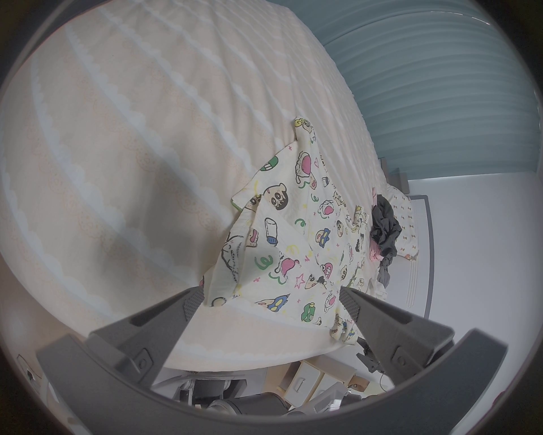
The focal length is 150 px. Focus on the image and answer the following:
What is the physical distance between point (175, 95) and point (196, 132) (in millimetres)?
58

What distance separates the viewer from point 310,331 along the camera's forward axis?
0.284 metres

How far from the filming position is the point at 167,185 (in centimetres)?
12.4

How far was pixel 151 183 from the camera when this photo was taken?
11.4 cm

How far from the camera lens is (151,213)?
114mm

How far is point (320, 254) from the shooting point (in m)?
0.307

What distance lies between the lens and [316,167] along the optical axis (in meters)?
0.292

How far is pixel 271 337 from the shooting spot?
0.206m

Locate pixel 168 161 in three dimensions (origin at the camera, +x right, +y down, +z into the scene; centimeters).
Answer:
(-10.4, -5.7, 12.5)

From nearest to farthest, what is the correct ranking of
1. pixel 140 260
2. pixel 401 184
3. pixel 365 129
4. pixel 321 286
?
1. pixel 140 260
2. pixel 321 286
3. pixel 365 129
4. pixel 401 184

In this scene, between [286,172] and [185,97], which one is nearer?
[185,97]

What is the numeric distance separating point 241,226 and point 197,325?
12.8 centimetres

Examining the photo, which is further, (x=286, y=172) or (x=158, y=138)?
(x=286, y=172)

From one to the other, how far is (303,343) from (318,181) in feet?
1.205

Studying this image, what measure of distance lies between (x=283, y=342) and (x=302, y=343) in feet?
0.261

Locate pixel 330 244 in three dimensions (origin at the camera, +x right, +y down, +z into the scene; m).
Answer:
(0.138, 0.062, 0.327)

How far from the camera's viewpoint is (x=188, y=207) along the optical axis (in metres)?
0.139

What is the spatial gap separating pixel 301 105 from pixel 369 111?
4.468ft

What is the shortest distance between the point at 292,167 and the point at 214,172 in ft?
0.427

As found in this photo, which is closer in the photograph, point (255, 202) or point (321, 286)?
point (255, 202)

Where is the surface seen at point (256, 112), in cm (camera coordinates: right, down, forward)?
(-2.4, -16.7, 20.2)

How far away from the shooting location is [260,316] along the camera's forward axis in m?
0.193

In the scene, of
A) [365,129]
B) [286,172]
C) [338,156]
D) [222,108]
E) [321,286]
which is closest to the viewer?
[222,108]
